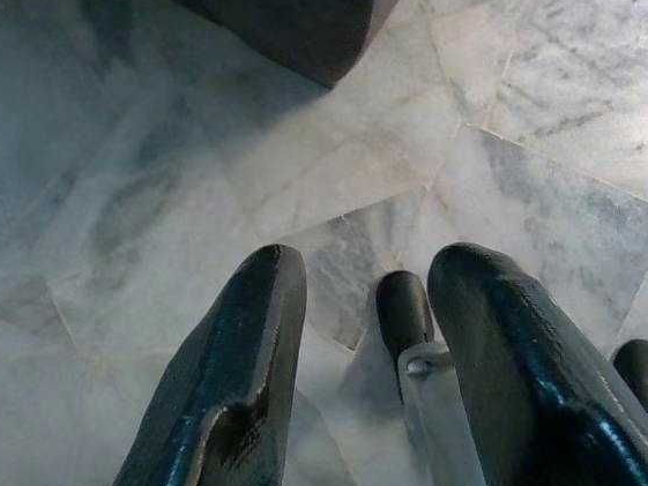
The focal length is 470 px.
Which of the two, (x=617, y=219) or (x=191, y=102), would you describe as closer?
(x=617, y=219)

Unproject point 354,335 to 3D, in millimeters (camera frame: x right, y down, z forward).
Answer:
(43, 132, 671)

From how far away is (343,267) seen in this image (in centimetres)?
67.6

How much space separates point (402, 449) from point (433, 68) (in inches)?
21.39

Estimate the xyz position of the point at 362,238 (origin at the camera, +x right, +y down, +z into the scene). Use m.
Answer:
(0.055, -0.007, 0.673)

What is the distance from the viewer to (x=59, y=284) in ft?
2.379

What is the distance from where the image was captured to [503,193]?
0.652 m

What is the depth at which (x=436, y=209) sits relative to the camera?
0.662 m

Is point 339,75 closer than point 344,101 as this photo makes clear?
Yes

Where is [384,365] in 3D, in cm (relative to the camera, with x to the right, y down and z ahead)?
(8.5, 17.3, 66.4)

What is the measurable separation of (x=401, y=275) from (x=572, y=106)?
13.39 inches

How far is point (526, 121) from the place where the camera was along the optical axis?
650 mm

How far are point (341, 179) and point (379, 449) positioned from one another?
0.386 metres

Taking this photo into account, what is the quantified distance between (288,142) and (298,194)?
78 millimetres

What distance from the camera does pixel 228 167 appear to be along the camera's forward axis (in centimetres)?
69.7

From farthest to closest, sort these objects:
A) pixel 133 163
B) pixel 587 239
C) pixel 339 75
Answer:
pixel 133 163
pixel 587 239
pixel 339 75

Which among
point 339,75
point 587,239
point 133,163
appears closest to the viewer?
point 339,75

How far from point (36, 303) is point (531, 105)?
0.793 meters

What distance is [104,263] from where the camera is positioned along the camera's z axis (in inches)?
28.23

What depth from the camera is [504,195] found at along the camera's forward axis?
2.139ft

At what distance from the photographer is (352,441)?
662mm

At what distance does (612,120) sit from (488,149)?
0.177 meters
